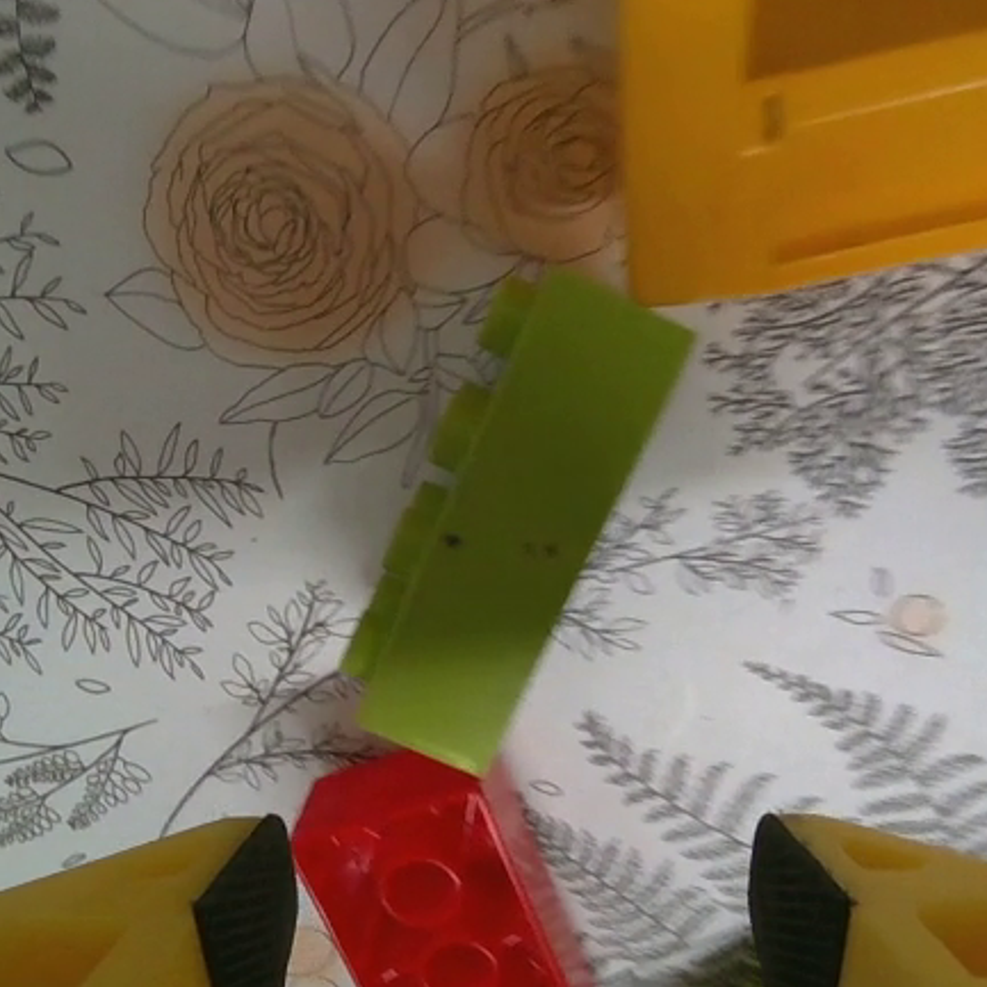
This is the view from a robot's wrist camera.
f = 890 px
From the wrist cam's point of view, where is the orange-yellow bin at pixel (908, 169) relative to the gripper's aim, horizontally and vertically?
3.9cm right, 6.6cm up
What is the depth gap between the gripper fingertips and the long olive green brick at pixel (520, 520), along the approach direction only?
2.9cm
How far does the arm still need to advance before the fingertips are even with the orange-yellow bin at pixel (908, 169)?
2.8cm
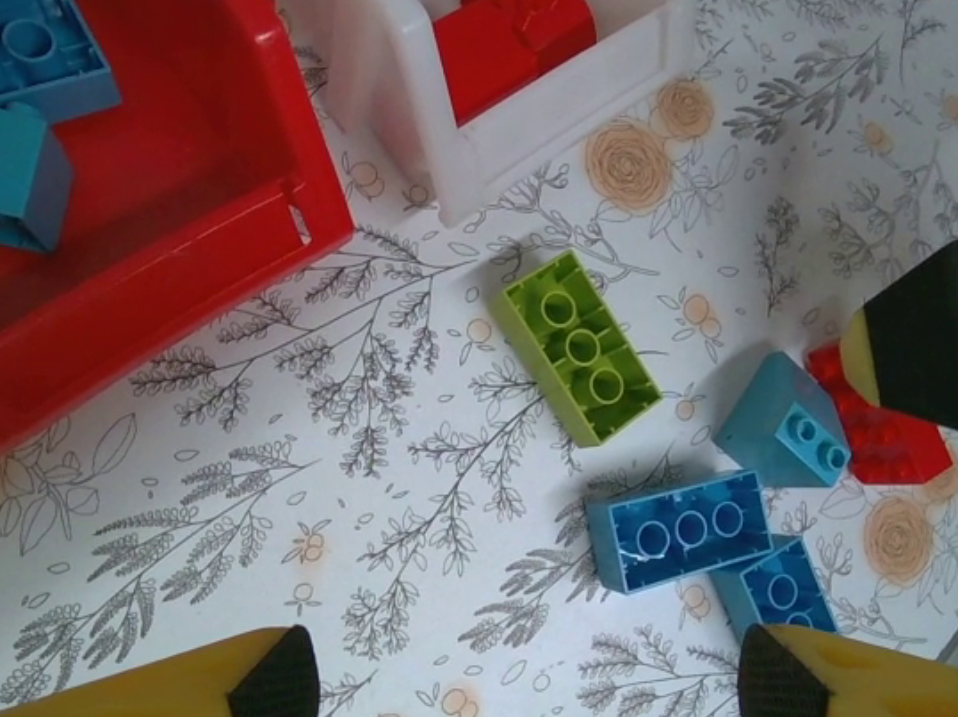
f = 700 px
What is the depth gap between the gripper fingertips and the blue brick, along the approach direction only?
13.4cm
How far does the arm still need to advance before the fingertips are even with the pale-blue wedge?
15.1cm
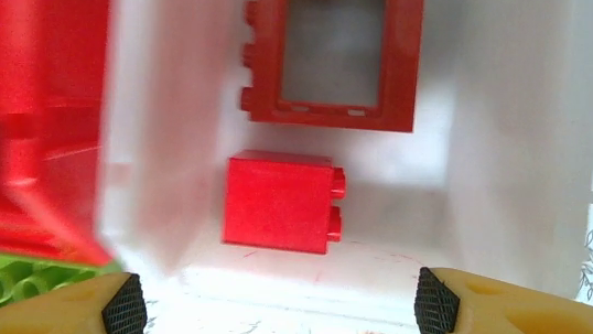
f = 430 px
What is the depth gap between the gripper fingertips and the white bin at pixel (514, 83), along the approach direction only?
5.2cm
